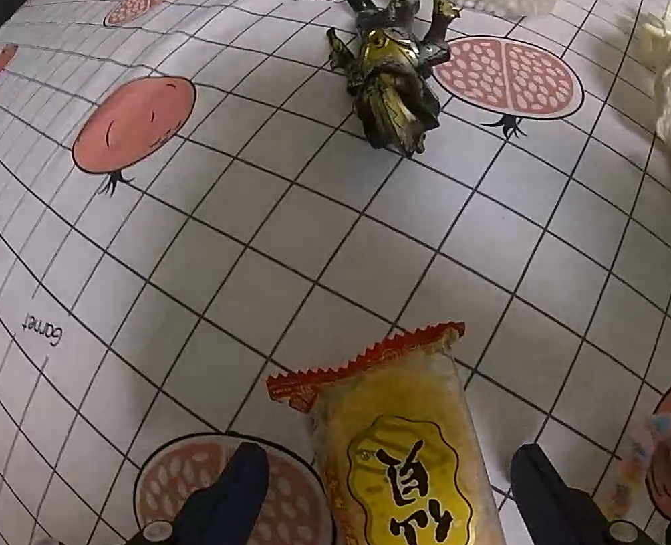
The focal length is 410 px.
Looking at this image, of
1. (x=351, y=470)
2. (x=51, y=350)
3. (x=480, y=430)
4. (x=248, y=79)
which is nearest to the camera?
(x=351, y=470)

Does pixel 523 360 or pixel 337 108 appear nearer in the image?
pixel 523 360

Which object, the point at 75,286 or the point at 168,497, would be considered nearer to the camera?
the point at 168,497

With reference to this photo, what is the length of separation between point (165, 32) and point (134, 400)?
0.683 feet

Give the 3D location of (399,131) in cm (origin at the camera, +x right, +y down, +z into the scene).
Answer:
(1.9, -4.5, 12.4)

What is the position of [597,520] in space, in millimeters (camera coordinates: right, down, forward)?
(54, 50, 60)

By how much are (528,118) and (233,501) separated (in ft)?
0.565

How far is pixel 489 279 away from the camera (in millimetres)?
128

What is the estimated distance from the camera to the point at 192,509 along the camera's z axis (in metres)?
0.076

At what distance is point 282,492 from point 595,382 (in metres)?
0.108

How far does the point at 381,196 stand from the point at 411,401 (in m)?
0.077

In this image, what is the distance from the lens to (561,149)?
0.144m

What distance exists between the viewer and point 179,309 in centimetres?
13.8

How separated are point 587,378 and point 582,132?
0.105m

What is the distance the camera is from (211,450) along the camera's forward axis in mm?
120

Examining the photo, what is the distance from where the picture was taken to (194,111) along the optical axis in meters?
0.172

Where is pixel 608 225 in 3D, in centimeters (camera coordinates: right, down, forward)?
(10.1, -2.2, 13.0)

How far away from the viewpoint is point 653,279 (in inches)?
4.76

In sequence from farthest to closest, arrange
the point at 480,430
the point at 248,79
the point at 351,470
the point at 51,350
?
the point at 248,79
the point at 51,350
the point at 480,430
the point at 351,470

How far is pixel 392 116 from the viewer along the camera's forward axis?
0.405 ft

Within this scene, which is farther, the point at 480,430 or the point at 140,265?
the point at 140,265

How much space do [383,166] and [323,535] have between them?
12.7cm

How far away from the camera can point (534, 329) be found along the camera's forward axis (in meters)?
0.121
